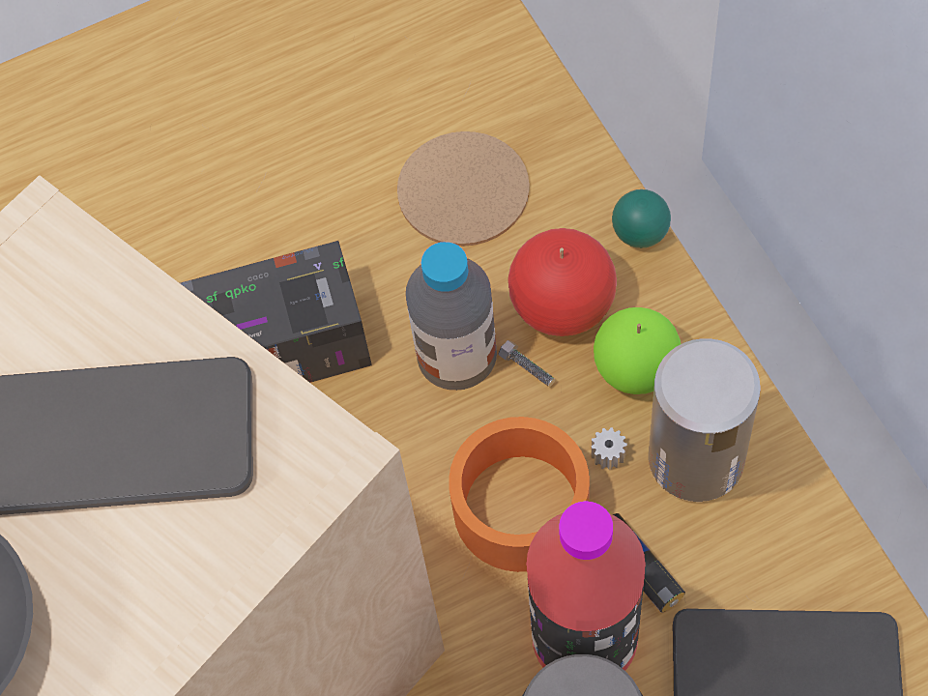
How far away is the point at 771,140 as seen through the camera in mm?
1869

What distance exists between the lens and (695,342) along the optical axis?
1.109m

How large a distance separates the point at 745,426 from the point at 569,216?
26.7 centimetres

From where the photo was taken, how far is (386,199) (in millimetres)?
1316

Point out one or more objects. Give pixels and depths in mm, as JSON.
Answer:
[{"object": "bolt", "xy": [525, 362], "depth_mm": 1236}, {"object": "ball", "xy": [641, 218], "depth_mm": 1249}]

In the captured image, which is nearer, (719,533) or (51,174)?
(719,533)

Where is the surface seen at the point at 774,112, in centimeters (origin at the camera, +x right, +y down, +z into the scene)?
(32.5, -24.6, 182.8)

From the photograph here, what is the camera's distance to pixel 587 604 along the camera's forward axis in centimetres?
100.6

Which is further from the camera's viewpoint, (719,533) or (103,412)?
(719,533)

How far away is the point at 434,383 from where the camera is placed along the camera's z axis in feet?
4.069

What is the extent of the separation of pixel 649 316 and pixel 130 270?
41.2 centimetres

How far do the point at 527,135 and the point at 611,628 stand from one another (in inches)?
17.56

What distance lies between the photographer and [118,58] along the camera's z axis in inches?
54.77

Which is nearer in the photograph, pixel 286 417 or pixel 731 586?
pixel 286 417

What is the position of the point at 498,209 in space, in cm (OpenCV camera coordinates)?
(2.6, -10.3, 130.1)

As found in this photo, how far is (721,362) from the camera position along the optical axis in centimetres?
110.2

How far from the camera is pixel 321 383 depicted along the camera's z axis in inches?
49.15

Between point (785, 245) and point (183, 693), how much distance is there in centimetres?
128.1
